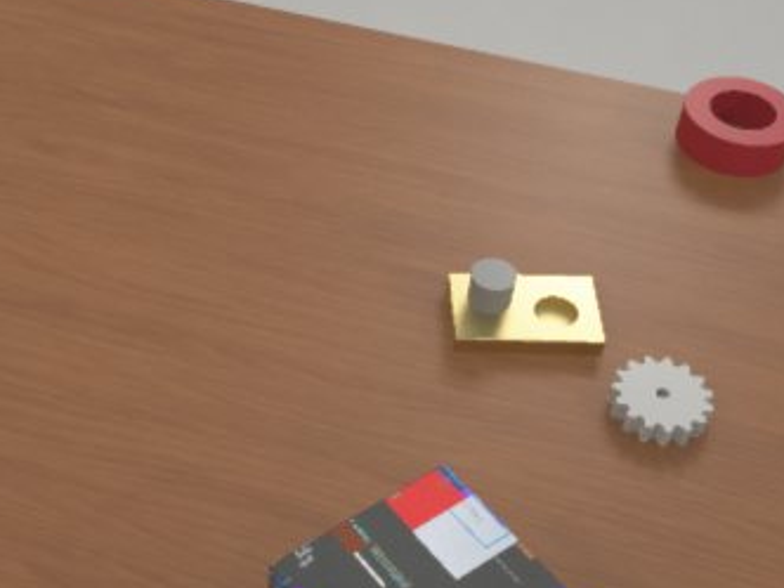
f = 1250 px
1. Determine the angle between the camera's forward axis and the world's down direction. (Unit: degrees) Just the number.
46
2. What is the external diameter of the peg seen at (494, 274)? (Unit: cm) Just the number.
2
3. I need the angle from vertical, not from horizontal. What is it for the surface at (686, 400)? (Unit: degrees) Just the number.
90
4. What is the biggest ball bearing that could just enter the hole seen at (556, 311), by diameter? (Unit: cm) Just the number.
2
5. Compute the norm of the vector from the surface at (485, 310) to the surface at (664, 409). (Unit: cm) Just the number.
8
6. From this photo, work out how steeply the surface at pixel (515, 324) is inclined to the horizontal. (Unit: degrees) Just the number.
0
